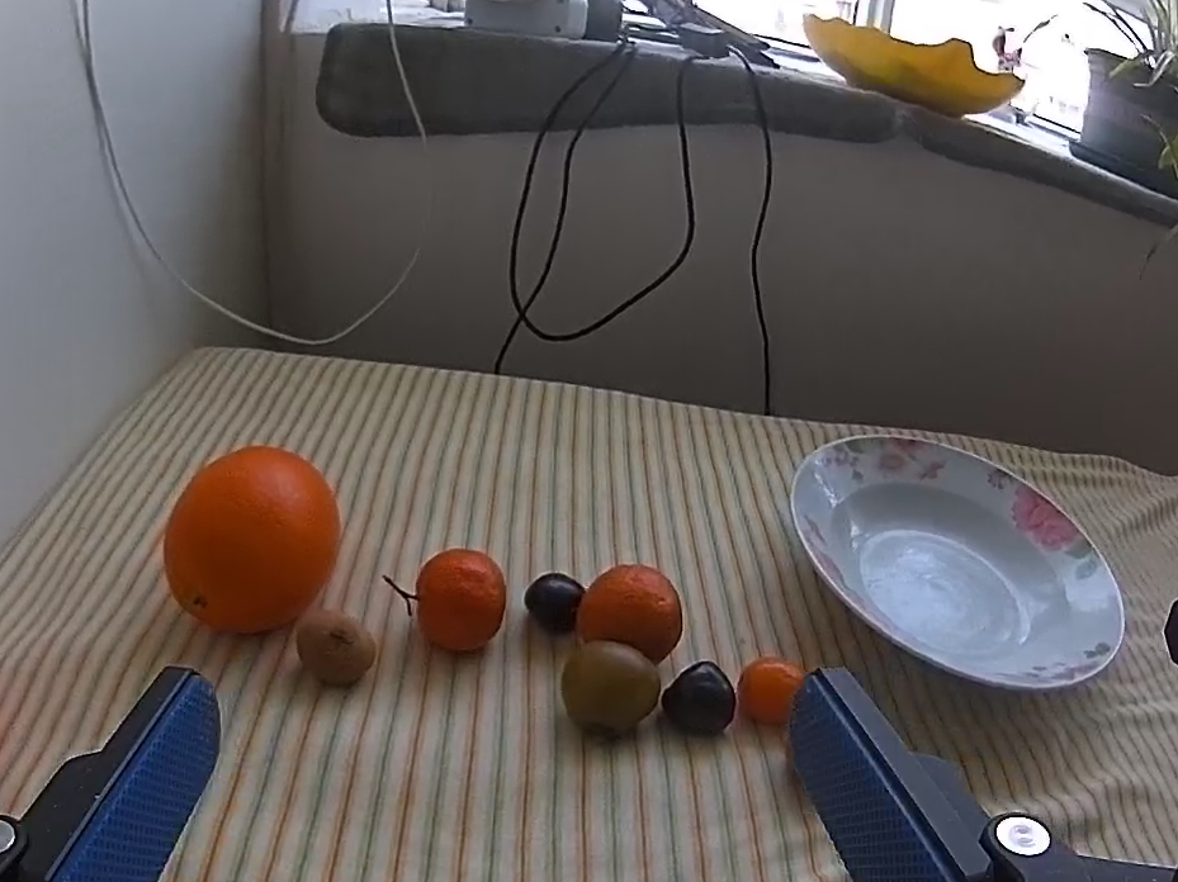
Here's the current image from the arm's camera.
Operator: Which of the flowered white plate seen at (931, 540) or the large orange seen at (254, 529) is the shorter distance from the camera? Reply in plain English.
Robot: Looking at the flowered white plate seen at (931, 540) and the large orange seen at (254, 529), the camera sits closer to the large orange.
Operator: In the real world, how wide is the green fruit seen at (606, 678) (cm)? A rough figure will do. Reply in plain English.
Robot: The width across the green fruit seen at (606, 678) works out to 3 cm.
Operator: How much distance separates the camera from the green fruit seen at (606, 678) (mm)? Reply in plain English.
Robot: The z-distance from the camera to the green fruit seen at (606, 678) is 247 mm.
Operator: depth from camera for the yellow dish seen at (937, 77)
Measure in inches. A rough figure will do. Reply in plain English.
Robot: The yellow dish seen at (937, 77) has a depth from the camera of 18 in.
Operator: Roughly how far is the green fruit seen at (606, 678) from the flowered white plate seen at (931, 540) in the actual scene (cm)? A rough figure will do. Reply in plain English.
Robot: As the crow flies, the green fruit seen at (606, 678) to the flowered white plate seen at (931, 540) is 21 cm.
